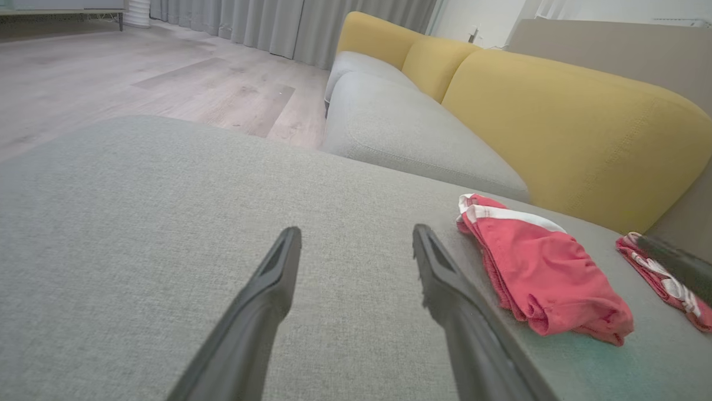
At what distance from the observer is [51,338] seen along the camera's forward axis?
0.504 ft

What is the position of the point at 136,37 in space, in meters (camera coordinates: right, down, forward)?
(-1.830, -1.363, 2.346)

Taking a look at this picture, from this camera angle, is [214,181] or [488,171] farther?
[488,171]

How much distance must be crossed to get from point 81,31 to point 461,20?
302.5 cm

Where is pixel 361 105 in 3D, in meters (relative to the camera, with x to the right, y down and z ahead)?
(0.016, -0.304, 0.934)

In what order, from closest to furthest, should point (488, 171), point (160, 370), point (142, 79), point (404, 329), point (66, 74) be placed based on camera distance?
point (160, 370)
point (404, 329)
point (488, 171)
point (66, 74)
point (142, 79)

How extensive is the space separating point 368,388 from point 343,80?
4.816 feet

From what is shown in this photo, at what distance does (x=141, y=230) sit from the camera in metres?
0.231

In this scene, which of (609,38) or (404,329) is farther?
(609,38)

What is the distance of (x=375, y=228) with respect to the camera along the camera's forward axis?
317mm

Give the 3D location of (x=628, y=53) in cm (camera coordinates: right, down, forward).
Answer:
(96.0, -51.8, 97.8)

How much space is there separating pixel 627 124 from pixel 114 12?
131.13 inches

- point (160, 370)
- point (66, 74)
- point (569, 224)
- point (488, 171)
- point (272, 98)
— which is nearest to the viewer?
point (160, 370)

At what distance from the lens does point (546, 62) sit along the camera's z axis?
3.371 feet

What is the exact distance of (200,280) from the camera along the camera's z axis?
20.9 centimetres

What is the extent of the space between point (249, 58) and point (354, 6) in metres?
1.430

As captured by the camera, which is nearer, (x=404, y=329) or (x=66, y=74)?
(x=404, y=329)

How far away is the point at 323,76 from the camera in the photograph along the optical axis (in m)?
3.186

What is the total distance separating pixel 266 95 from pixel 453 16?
2.013 m

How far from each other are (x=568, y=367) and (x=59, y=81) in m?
1.993

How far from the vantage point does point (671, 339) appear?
1.024ft

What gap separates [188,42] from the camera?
2.716 meters

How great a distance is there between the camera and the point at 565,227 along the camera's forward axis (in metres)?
0.501
